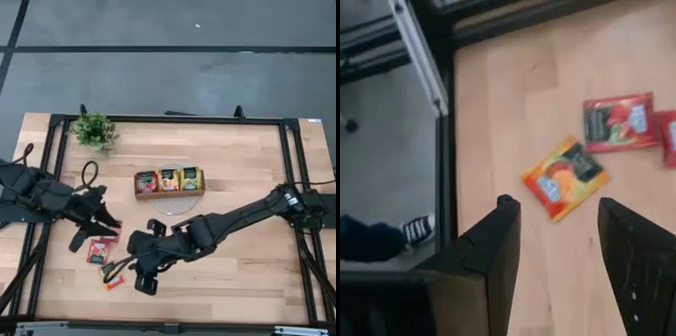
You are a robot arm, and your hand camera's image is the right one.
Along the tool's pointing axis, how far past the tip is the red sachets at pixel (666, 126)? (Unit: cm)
About 21.7 cm, forward only.

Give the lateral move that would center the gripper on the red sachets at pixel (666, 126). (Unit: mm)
Close to 130 mm right.

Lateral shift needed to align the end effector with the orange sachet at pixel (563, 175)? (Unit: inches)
For the orange sachet at pixel (563, 175): 0.9 in right.

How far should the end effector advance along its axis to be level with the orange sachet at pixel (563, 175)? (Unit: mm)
That'd be 208 mm.

